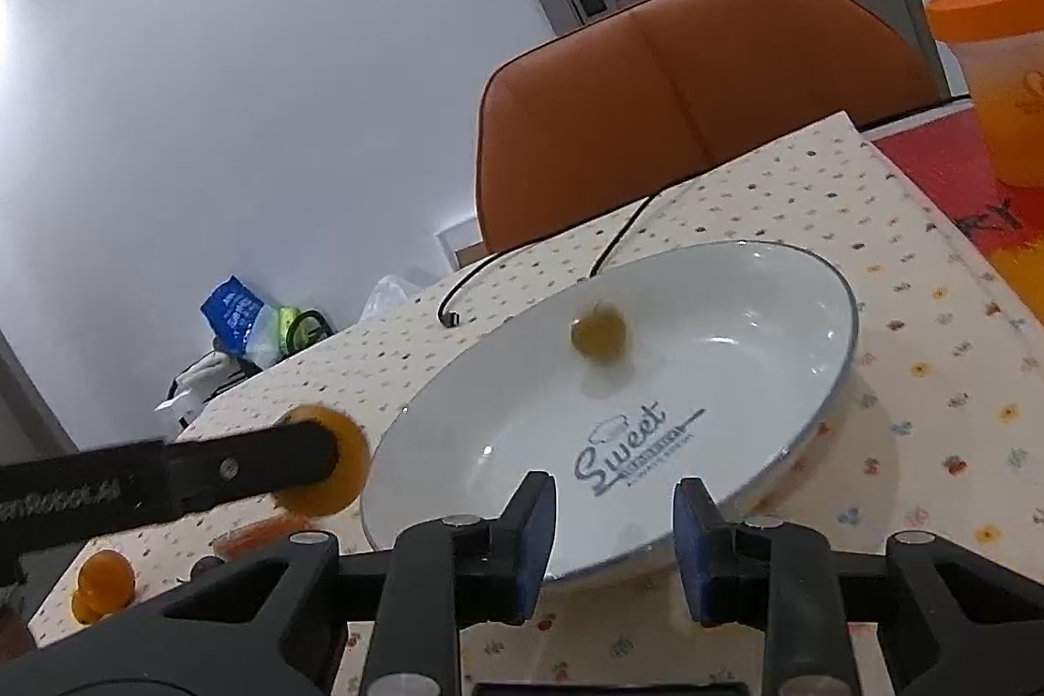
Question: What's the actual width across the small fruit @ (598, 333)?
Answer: 2.8 centimetres or so.

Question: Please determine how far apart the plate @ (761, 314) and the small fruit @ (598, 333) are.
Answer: It comes to 8.1 centimetres.

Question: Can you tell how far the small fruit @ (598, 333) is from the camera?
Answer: Close to 33.5 centimetres.

